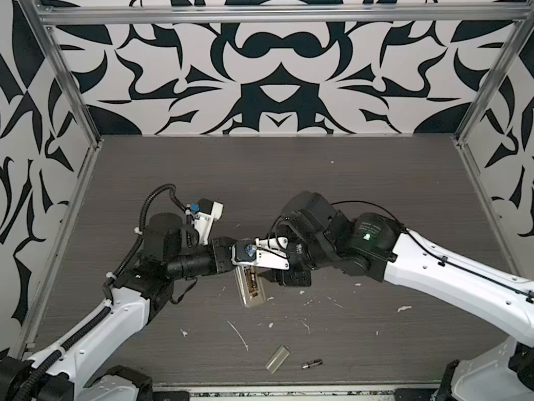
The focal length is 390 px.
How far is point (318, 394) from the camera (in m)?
0.79
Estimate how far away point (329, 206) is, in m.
0.56
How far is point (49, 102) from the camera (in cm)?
103.8
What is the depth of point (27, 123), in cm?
94.0
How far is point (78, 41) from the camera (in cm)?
100.8
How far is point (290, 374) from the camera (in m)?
0.80
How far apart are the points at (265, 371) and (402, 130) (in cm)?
85.1
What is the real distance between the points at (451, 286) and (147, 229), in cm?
45.2
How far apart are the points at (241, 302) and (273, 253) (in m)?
0.21
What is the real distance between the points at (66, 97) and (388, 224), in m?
0.97
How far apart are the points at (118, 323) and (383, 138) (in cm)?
97.3
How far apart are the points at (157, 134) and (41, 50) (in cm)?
39.3
